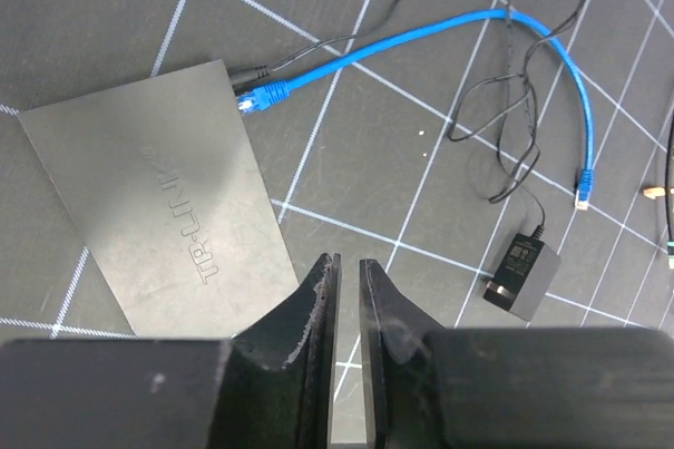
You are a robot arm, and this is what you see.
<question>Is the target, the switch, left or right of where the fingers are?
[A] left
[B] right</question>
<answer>A</answer>
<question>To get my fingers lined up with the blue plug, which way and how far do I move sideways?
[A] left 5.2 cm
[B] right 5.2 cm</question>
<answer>A</answer>
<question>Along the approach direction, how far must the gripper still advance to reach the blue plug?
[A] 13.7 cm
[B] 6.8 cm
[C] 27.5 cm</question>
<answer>A</answer>
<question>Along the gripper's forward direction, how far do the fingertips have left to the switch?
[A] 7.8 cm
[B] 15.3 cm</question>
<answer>A</answer>
